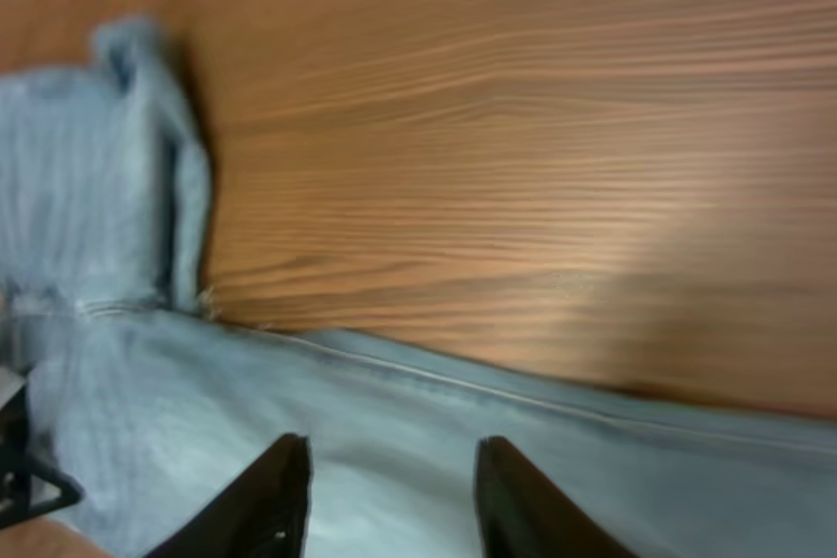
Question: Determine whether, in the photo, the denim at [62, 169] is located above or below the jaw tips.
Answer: The denim at [62, 169] appears above the jaw tips in the photo.

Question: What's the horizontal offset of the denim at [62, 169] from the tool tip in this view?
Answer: 26.6 centimetres to the left, more or less.

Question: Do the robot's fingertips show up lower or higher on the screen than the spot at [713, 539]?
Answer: In the picture, the robot's fingertips appear higher than the spot at [713, 539].

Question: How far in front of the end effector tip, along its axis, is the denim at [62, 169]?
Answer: 32.6 centimetres.

